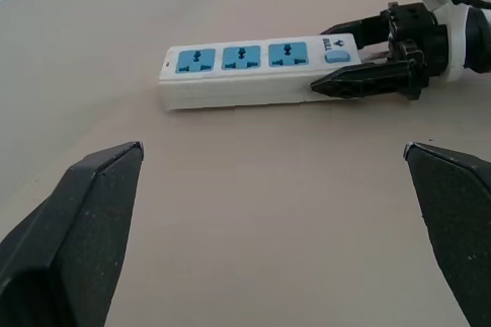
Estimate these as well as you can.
1. The blue switch @ (332, 56) is how far from the camera? Answer in cm. Digits only.
33.3
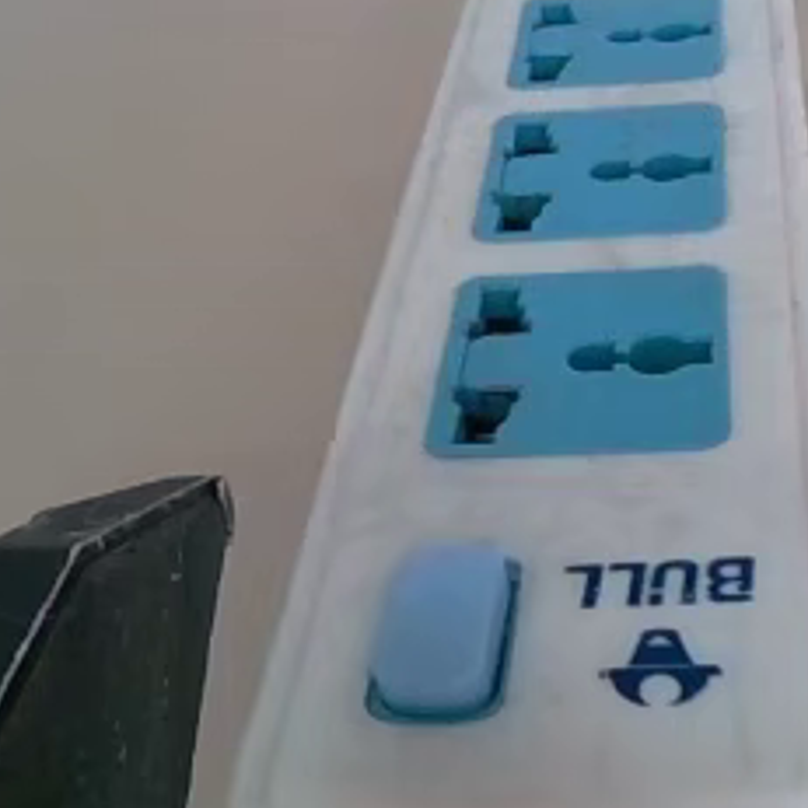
2. The blue switch is how far from the camera? Answer in cm. Digits only.
12.7
